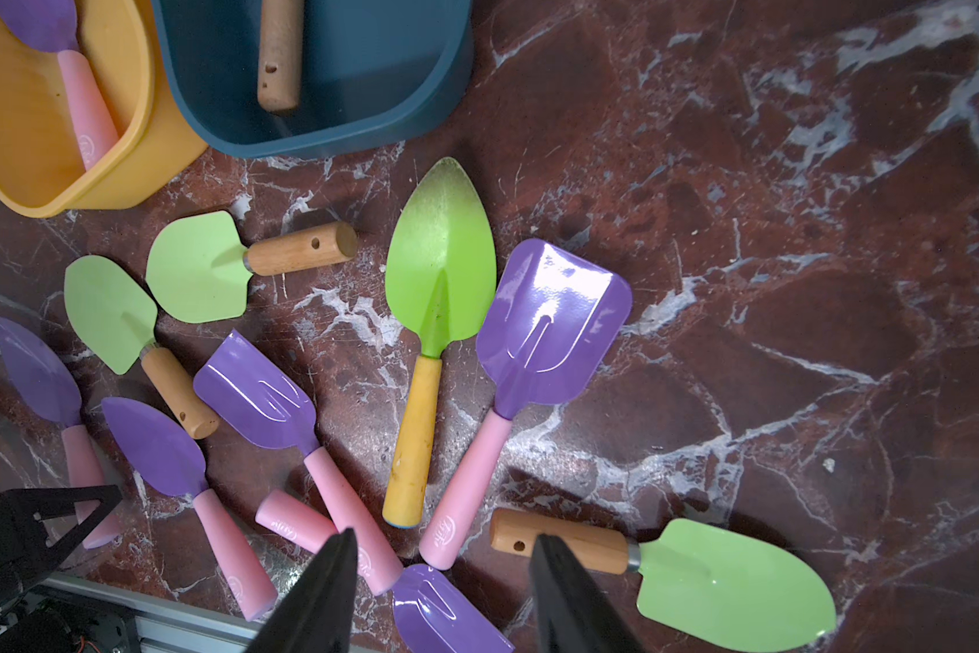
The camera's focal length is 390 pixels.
how far sideways is the wooden handle at pixel x=322, y=246 from the tool tip
[cm] Use signs: + is right. -7.4
how far sideways is the light green shovel at pixel x=728, y=589 from the tool tip
[cm] Use signs: + is right. 16.9
If the gripper moves 14 centimeters in the direction it points, is it still short of the light green shovel at pixel x=728, y=589, or not? No.
How far above or below the gripper's pointing line is the wooden handle at pixel x=322, y=246 in the wrist camera image in cm? Count down as positive. -2.5
